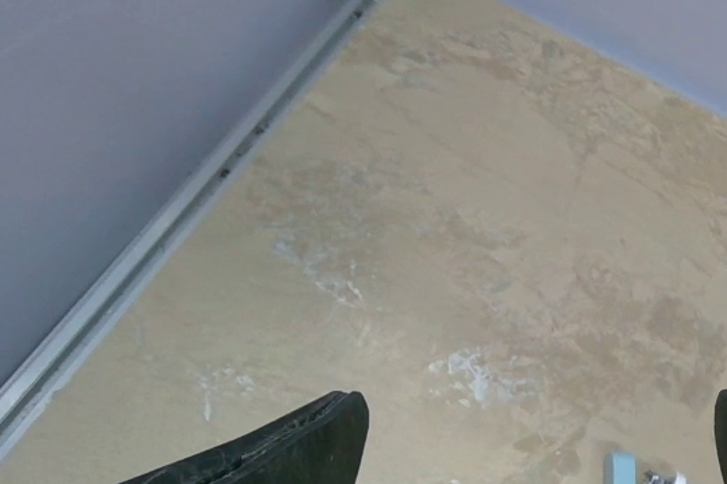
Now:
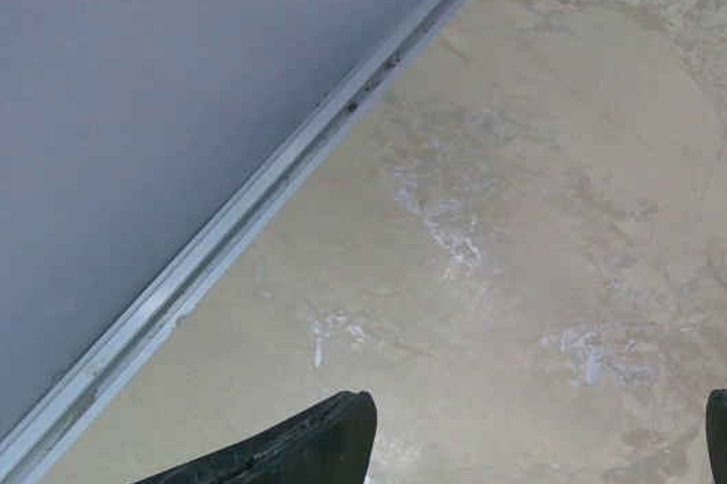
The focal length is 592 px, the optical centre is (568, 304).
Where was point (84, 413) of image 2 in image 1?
out of view
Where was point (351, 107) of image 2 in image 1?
[224, 173]
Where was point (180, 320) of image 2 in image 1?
[55, 394]
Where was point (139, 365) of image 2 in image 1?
[11, 444]
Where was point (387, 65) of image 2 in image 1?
[255, 130]
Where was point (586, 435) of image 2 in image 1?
[480, 448]
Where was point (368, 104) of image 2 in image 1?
[240, 169]
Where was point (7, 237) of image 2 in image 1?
out of view
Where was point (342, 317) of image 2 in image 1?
[229, 369]
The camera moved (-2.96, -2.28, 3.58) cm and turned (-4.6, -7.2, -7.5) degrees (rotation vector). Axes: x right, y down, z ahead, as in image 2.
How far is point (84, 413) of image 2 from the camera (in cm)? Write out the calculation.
Same point in image 1: out of view, so can't triangulate
Depth ≈ 32.6 cm
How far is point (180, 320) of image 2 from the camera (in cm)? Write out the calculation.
Same point in image 1: (55, 394)
Lens distortion: too large to triangulate
Depth ≈ 34.4 cm
